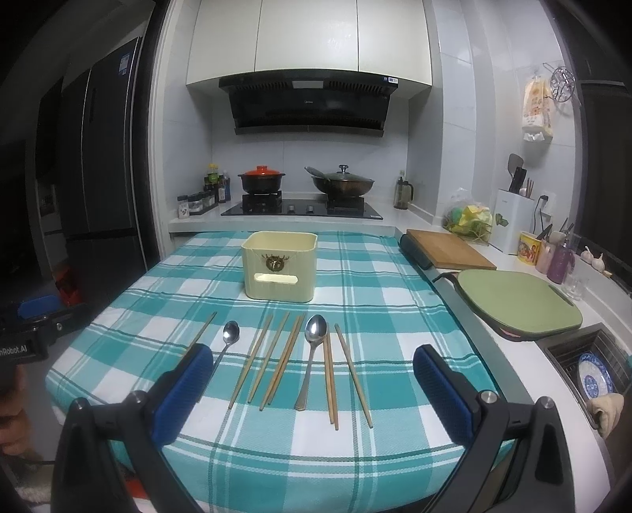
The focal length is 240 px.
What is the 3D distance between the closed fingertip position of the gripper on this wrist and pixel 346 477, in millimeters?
213

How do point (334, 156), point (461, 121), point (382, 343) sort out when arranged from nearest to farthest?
1. point (382, 343)
2. point (461, 121)
3. point (334, 156)

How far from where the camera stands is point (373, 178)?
55.62 inches

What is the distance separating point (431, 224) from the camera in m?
1.03

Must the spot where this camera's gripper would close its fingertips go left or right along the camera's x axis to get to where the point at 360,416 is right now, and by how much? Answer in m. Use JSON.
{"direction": "right", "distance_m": 0.064}

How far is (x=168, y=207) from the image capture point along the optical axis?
958mm

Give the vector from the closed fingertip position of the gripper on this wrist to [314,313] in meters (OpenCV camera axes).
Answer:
(0.004, 0.049, 0.377)

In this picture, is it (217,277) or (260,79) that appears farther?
(260,79)

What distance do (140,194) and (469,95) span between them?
1587 millimetres

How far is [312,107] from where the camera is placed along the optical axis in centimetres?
109.6

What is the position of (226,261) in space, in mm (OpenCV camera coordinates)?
(-267, -35, 730)

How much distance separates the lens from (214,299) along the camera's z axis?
536mm

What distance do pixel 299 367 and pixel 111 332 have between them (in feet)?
1.37

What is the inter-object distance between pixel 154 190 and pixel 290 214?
0.63 meters

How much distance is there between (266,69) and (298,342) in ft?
3.86

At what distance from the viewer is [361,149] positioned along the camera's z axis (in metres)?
1.33

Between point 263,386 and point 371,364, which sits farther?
point 371,364

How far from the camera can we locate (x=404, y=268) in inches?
28.34

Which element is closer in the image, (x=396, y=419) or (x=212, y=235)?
(x=396, y=419)

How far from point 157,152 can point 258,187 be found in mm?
540

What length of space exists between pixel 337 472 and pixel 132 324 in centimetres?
49.1

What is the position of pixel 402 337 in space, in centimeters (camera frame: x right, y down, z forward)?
(17.4, 12.4, 43.3)

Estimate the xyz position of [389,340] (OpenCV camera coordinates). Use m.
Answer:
(0.145, 0.126, 0.428)

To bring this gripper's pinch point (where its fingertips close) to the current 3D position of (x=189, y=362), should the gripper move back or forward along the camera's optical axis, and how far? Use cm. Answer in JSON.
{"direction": "back", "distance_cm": 3.8}

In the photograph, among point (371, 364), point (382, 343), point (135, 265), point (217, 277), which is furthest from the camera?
point (135, 265)

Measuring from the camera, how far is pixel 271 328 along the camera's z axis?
1.494 ft

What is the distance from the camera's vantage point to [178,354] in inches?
14.52
